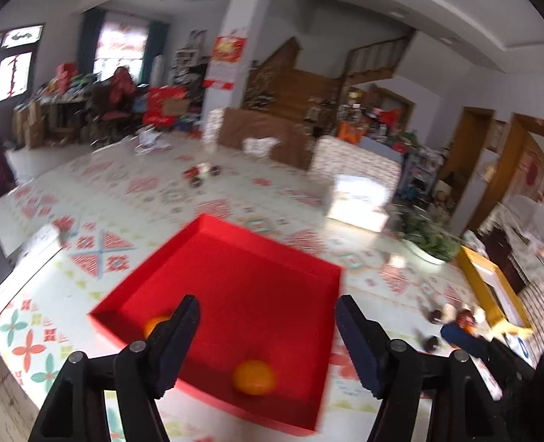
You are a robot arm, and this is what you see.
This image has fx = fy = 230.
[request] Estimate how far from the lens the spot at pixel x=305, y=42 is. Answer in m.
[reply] 4.07 metres
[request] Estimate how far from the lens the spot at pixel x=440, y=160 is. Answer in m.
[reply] 3.20 metres
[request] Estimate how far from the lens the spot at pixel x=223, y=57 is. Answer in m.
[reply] 2.14 metres
